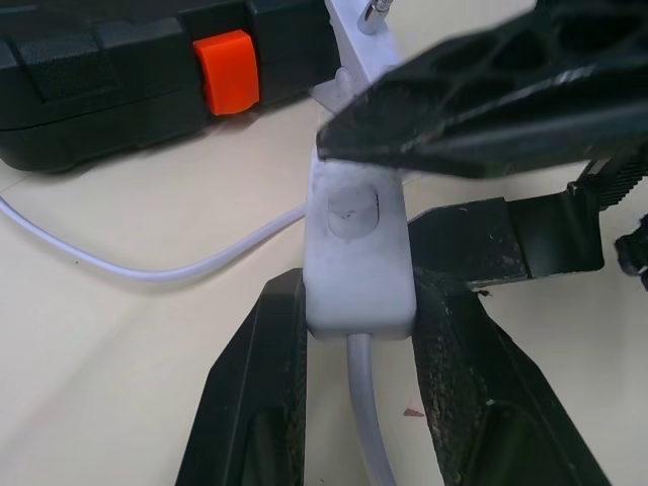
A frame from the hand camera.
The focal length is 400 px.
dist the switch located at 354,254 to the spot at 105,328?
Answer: 11.9 cm
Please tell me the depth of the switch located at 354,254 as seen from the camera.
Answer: 8.6 cm
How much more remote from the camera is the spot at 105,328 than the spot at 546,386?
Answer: 9.4 cm
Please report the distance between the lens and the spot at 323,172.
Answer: 9.9 cm
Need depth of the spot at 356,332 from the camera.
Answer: 8.2 cm
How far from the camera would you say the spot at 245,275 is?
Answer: 17.3 cm
